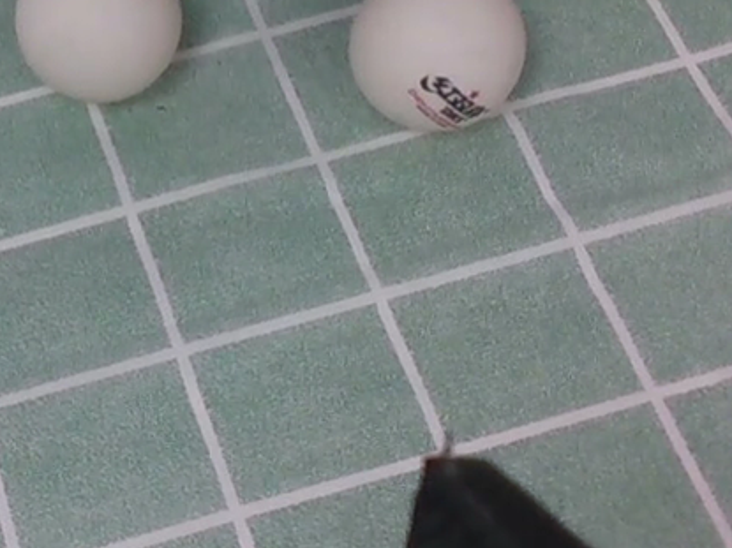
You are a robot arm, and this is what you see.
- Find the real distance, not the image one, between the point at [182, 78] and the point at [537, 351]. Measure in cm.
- Approx. 10.8 cm
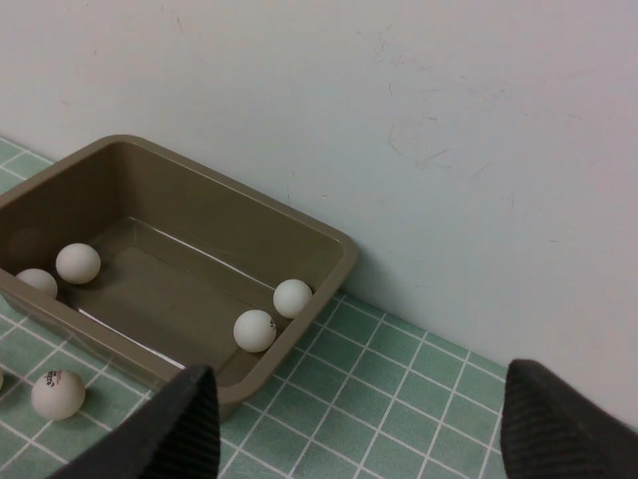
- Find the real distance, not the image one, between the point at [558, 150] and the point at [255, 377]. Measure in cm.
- Approx. 29.1 cm
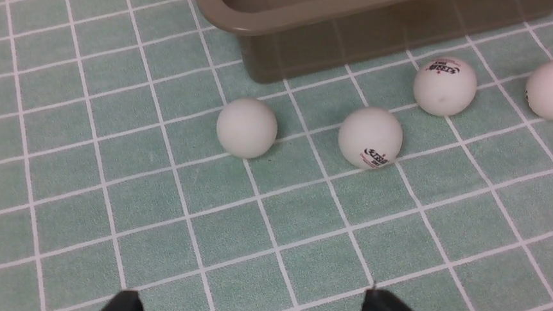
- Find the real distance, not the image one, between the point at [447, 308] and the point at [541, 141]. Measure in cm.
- Approx. 14.2 cm
